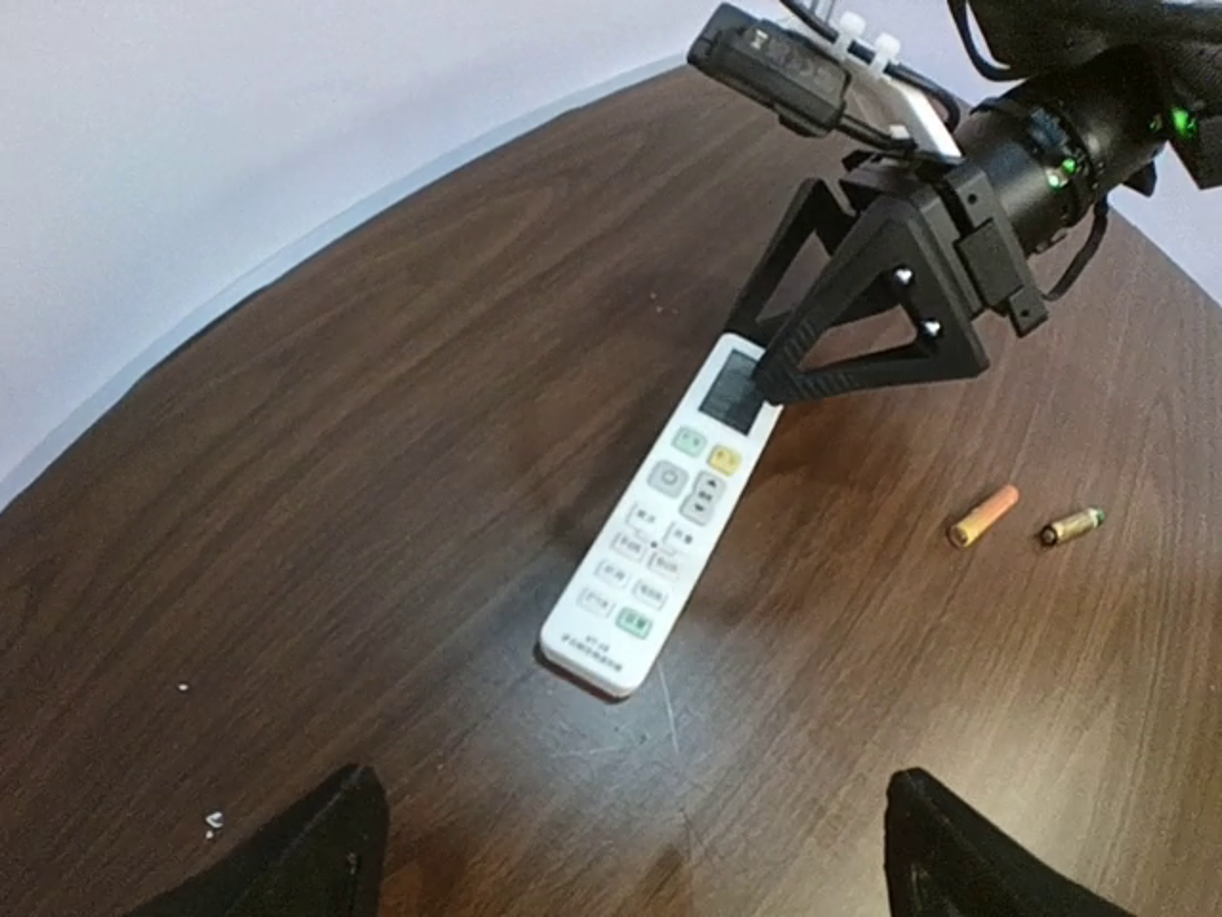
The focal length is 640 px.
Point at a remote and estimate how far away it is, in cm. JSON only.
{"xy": [608, 625], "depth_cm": 20.0}
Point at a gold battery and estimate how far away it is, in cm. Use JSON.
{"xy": [1089, 520], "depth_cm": 25.9}
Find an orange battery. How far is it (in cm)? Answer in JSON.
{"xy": [999, 505], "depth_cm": 25.4}
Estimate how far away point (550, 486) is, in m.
0.239
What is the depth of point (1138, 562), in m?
0.263
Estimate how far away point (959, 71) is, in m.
0.508
